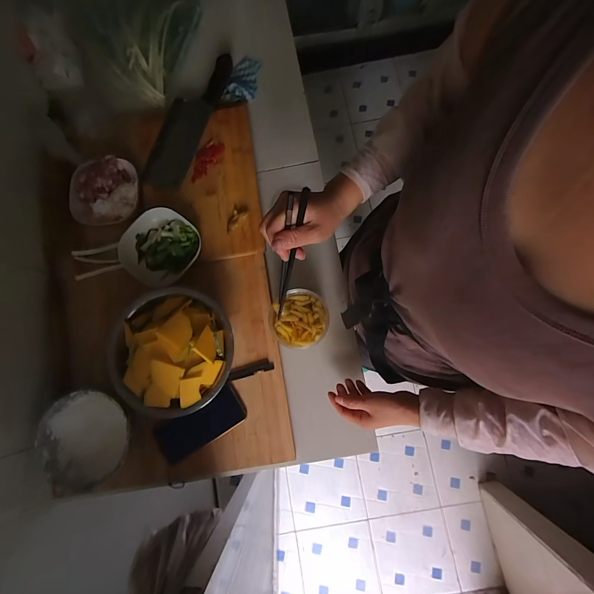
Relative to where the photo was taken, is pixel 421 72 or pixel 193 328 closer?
pixel 193 328

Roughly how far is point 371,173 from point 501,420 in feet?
1.131

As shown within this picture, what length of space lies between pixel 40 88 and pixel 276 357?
843 mm

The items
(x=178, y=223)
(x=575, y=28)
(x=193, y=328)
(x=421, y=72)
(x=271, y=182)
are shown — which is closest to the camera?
(x=575, y=28)

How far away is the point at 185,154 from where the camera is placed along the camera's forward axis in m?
0.633

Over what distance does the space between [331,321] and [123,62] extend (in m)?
0.722

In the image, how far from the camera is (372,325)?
0.441 metres

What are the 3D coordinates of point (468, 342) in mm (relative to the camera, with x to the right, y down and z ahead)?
(146, 38, 254)

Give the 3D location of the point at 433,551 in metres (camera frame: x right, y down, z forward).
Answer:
(0.541, 1.008, 1.187)

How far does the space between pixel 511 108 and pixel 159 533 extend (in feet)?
2.465

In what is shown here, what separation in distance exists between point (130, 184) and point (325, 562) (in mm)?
1483

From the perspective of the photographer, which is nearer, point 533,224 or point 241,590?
point 533,224

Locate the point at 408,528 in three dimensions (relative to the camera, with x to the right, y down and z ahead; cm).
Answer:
(45.1, 93.5, 120.8)

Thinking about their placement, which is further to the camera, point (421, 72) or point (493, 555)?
point (421, 72)

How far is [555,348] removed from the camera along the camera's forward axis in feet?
0.660

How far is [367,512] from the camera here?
1222mm

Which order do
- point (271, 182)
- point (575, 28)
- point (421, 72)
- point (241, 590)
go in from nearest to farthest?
point (575, 28), point (271, 182), point (241, 590), point (421, 72)

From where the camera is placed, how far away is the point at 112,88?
0.692 metres

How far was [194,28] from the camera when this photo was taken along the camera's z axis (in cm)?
70.8

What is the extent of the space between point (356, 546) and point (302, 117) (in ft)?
4.995

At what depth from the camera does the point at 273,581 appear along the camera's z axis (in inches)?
45.26

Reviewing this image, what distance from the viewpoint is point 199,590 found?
39.2 centimetres

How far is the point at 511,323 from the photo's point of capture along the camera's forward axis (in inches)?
8.68
